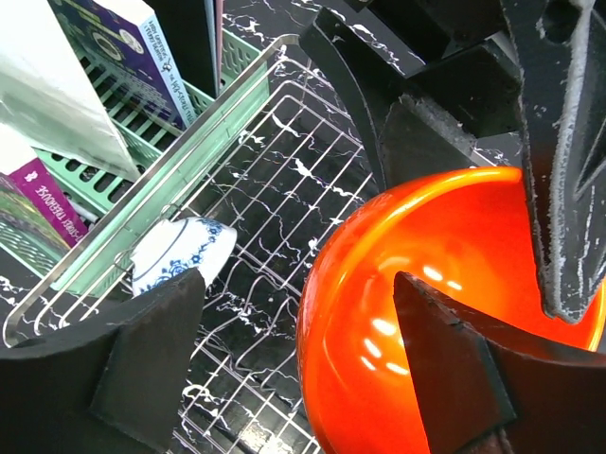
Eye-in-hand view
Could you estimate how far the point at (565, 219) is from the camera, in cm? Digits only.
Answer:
9.7
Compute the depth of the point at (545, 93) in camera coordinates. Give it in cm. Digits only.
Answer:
9.1
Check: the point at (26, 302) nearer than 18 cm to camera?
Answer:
No.
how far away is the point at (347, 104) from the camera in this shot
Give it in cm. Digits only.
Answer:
16.6
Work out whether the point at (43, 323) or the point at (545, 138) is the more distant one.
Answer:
point at (43, 323)
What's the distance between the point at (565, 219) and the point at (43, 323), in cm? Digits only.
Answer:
49.1
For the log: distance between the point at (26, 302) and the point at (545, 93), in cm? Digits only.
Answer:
38.3
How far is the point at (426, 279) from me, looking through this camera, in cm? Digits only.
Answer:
15.8
